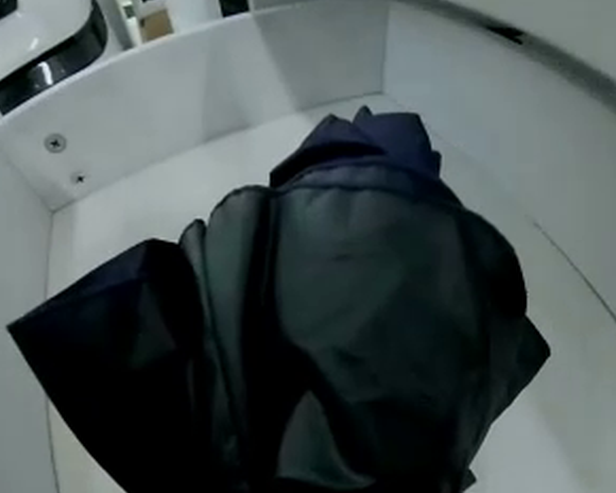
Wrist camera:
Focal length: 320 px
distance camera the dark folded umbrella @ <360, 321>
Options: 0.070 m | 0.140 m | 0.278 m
0.070 m
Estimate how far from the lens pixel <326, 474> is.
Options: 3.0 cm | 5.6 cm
5.6 cm
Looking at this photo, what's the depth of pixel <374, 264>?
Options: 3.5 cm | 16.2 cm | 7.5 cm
7.5 cm
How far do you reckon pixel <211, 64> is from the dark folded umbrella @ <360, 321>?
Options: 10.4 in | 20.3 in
20.3 in
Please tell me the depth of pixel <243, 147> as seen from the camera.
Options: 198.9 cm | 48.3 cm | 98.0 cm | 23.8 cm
48.3 cm
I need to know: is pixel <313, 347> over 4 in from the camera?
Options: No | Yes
No
